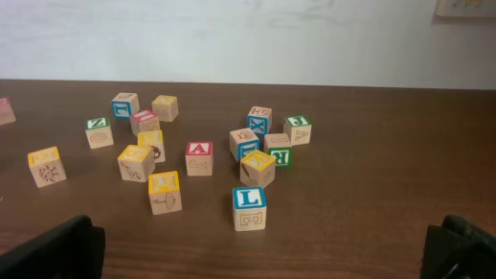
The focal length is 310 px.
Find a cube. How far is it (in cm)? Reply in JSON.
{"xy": [46, 168], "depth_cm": 35.5}
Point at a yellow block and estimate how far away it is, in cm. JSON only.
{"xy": [164, 182], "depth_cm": 32.2}
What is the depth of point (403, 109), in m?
0.542
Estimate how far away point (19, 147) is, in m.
0.428
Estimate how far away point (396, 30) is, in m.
0.582
